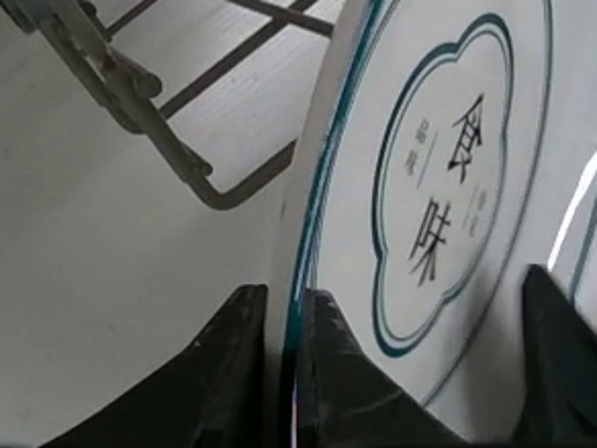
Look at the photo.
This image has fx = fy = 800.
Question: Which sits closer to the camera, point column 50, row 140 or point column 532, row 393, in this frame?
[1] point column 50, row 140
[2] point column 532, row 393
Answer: [2]

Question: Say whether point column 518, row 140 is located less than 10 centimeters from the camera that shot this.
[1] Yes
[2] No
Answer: [2]

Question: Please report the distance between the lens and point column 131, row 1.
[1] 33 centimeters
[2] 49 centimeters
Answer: [1]

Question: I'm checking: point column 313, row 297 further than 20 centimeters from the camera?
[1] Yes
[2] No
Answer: [2]

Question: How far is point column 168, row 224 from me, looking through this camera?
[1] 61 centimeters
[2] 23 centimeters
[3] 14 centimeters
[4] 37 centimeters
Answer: [4]

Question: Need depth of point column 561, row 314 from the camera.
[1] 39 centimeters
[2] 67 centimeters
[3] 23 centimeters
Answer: [3]

